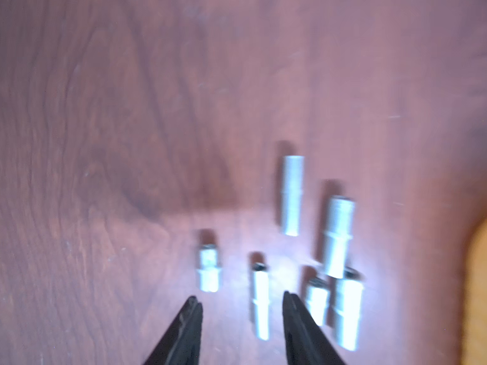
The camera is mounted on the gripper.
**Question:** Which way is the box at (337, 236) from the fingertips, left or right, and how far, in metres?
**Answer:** 0.059 metres to the right.

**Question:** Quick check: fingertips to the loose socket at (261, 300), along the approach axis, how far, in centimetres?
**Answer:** Approximately 2.9 centimetres.

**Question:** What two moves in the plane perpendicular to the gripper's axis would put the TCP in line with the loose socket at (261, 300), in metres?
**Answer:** 0.010 metres to the right and 0.044 metres down.

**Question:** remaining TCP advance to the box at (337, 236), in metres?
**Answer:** Approximately 0.044 metres.

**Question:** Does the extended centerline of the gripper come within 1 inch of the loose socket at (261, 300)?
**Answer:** No.

